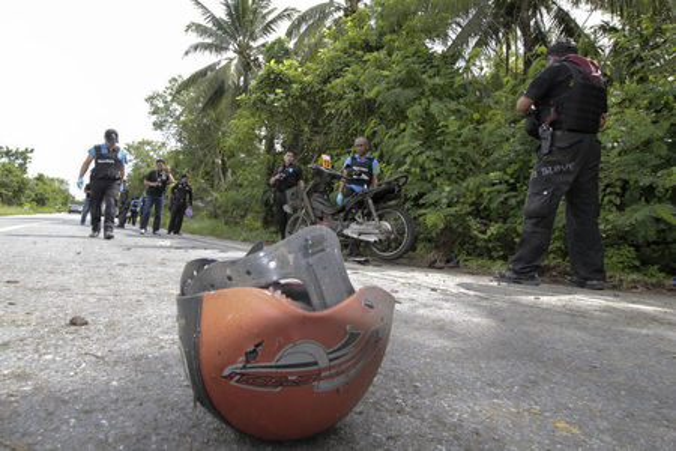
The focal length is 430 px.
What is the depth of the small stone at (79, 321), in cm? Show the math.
Endpoints: (67, 322), (88, 323)
True size ~ 9.0 cm
Size in the image = sqrt((88 - 67)**2 + (323 - 322)**2) = 21 px
Distance = focal length * true size / size in the image = 430 * 9.0 / 21 = 184.3 cm
